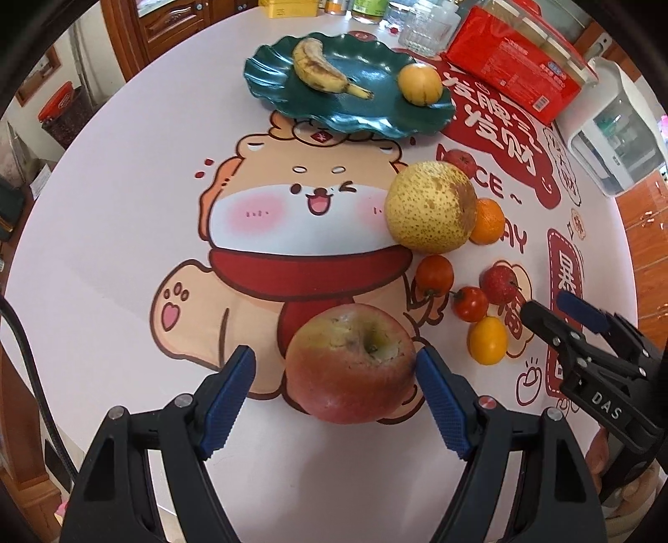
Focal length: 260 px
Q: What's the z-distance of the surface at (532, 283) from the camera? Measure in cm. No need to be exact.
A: Approximately 21 cm
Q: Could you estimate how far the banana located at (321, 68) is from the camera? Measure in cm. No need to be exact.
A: Approximately 18 cm
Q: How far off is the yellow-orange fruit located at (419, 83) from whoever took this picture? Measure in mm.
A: Approximately 203 mm
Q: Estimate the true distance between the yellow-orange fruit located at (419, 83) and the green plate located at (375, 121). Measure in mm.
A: Approximately 79 mm
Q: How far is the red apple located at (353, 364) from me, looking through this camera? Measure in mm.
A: Approximately 107 mm
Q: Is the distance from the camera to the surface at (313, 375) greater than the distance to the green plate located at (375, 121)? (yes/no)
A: No
